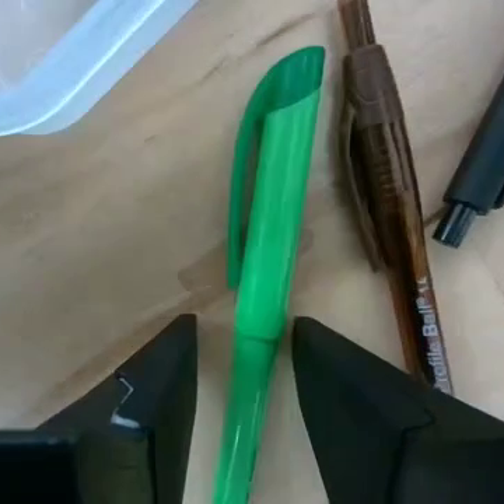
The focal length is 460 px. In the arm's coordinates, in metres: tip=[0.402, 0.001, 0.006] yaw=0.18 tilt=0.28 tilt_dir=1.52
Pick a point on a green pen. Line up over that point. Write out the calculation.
Green pen: at (263, 266)
Spot straight below the gripper: (245, 335)
Error right in the image ≈ 0.002 m
Error up in the image ≈ 0.018 m
Image right, in the arm's axes = (cos(yaw), sin(yaw)) = (cos(0.18), sin(0.18)) = (0.984, 0.179)
Image up, in the arm's axes = (-sin(yaw), cos(yaw)) = (-0.179, 0.984)
Move = error right × image right + error up × image up = 0.002 × (0.984, 0.179) + 0.018 × (-0.179, 0.984) = (-0.001, 0.018) m
New position = tip + move = (0.402, 0.001) + (-0.001, 0.018) = (0.401, 0.019) m
Length of the move = √((-0.001)² + 0.018²) = 0.018 m
Already lined up (within 0.02 m)? 0.018 < 0.02, so yes
